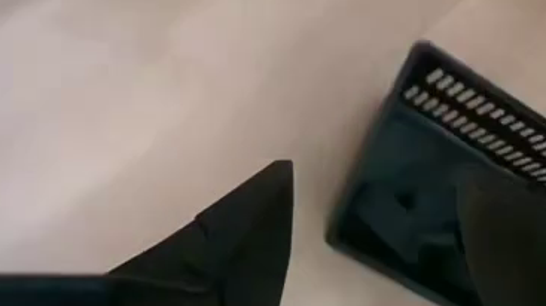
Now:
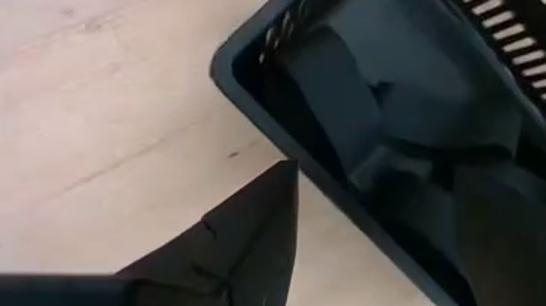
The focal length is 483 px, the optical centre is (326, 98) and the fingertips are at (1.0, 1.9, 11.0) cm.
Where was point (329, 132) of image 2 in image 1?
[386, 240]
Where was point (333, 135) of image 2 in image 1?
[389, 241]
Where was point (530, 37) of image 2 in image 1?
[492, 134]
